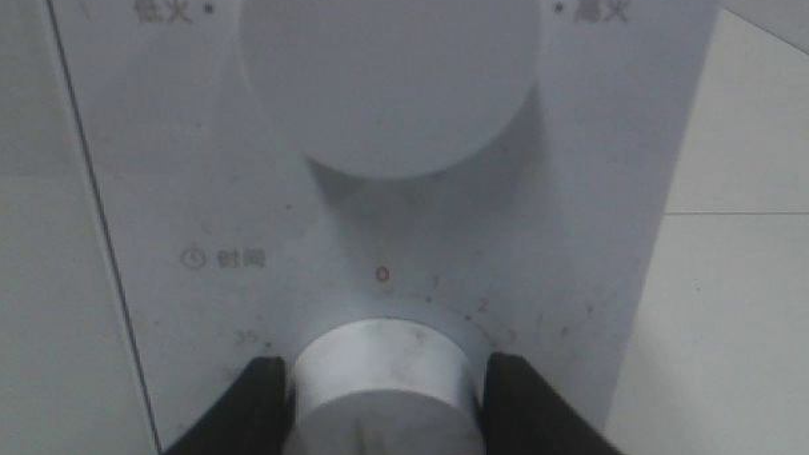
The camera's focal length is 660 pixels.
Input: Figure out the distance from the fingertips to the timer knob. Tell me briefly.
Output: The Euclidean distance from the gripper fingertips to the timer knob is 8mm.
